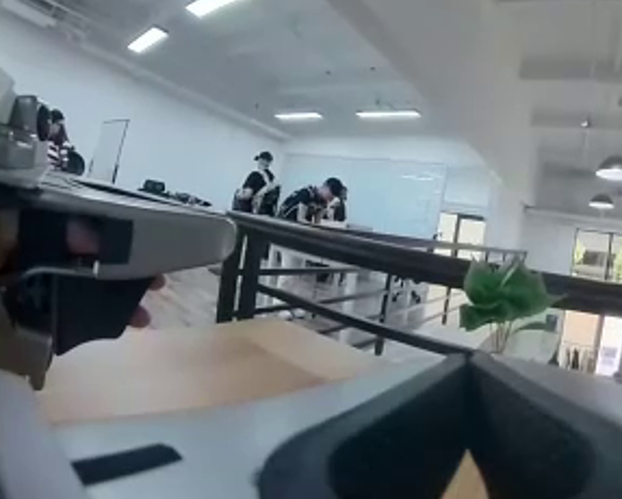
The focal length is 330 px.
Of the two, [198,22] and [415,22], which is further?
[198,22]

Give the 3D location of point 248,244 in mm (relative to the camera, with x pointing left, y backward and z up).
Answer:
(237, -1335, 19)

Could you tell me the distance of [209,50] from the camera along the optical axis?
551.4 centimetres

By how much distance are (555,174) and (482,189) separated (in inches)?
61.61

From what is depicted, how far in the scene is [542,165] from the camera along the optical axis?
470.7 centimetres

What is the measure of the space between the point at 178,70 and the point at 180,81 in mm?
180

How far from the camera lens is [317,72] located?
5457 millimetres

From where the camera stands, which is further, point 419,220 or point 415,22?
point 419,220

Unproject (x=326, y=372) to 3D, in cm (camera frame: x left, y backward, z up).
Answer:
(-2.2, -73.7, -26.6)

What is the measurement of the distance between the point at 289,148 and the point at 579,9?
231.97 inches

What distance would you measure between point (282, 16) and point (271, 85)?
2.299 m

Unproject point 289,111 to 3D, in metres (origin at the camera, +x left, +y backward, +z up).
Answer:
(0.545, -6.355, 2.611)

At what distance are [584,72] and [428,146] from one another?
2896mm

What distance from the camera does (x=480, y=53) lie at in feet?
8.435

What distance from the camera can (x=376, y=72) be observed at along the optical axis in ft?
15.517

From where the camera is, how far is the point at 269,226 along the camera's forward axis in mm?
1276

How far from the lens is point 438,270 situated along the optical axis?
0.814m

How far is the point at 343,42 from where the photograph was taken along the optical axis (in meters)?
4.237

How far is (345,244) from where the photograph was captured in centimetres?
102.4

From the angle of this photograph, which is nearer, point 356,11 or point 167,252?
point 167,252

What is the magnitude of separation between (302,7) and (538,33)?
9.845 ft

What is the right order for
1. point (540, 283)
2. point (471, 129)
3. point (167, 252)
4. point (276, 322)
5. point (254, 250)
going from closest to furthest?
1. point (167, 252)
2. point (540, 283)
3. point (276, 322)
4. point (254, 250)
5. point (471, 129)

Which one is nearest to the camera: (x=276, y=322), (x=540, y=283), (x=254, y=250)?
(x=540, y=283)
